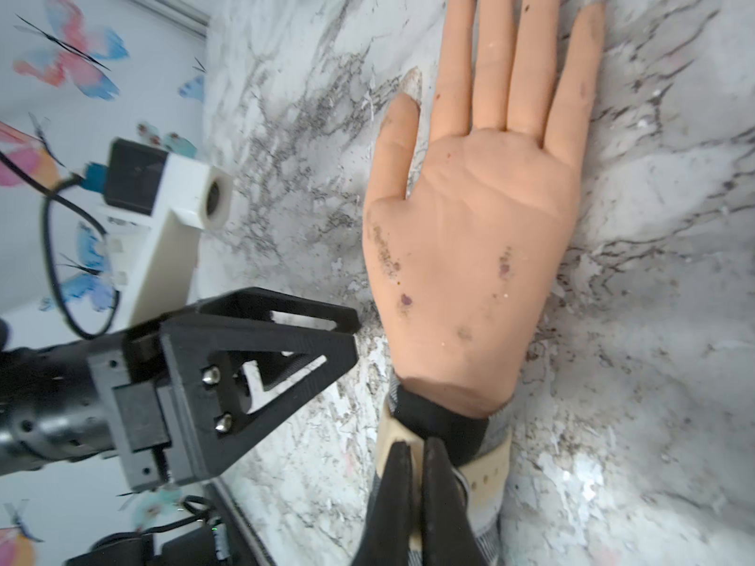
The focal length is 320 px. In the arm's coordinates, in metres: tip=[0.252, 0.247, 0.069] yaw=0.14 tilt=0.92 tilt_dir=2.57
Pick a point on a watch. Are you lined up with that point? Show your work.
Watch: at (487, 470)
Spot straight below the gripper: (512, 413)
Error right in the picture ≈ 0.011 m (as if seen from straight overhead; perspective puts the point's pixel left of the landing spot)
Error up in the picture ≈ -0.007 m
Picture right, in the arm's axes = (cos(yaw), sin(yaw)) = (cos(0.14), sin(0.14)) = (0.990, 0.140)
Picture up, in the arm's axes = (-sin(yaw), cos(yaw)) = (-0.140, 0.990)
Move = error right · picture right + error up · picture up = 0.011 · (0.990, 0.140) + (-0.007) · (-0.140, 0.990) = (0.012, -0.005) m
Goal = tip + move = (0.252, 0.247) + (0.012, -0.005) = (0.264, 0.242) m
Length of the move = √(0.012² + (-0.005)²) = 0.013 m
Lined up (within 0.02 m)? 0.013 < 0.02, so yes
